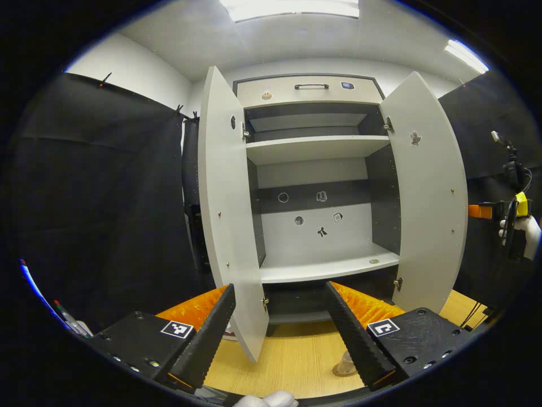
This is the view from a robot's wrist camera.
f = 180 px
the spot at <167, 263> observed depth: 33.4in.
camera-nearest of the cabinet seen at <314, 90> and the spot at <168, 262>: The cabinet seen at <314, 90>.
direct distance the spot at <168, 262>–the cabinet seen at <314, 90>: 44.8in.
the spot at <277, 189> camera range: 28.2in.
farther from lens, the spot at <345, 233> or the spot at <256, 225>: The spot at <345, 233>.
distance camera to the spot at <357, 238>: 27.5in.
